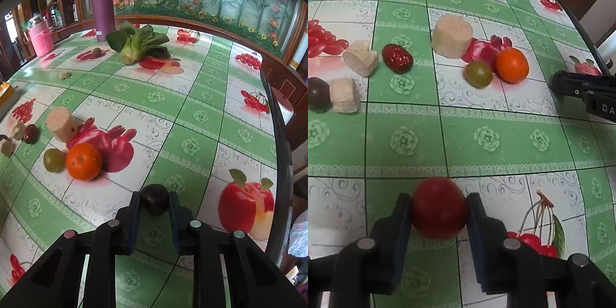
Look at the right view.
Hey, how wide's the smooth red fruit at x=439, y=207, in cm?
2.6 centimeters
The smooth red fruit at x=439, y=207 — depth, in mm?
100 millimeters
